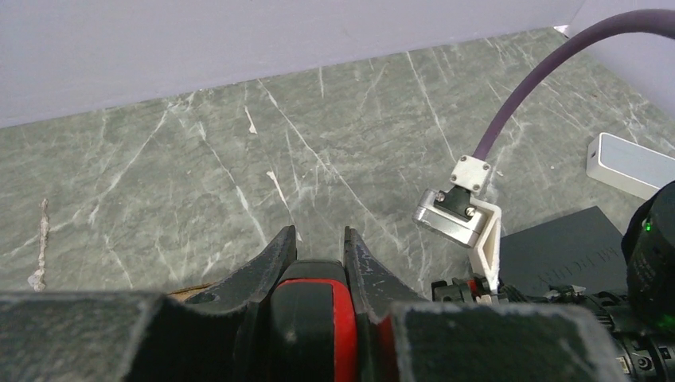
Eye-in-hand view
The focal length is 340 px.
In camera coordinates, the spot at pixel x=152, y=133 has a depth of 40.0 cm.
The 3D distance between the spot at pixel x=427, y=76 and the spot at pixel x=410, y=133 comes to 12.9 cm.
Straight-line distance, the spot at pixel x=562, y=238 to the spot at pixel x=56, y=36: 55.2 cm.
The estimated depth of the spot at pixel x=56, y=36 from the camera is 34.4 cm.
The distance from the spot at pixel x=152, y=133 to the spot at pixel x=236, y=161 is 10.8 cm.
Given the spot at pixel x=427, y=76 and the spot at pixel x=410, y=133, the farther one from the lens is the spot at pixel x=427, y=76.
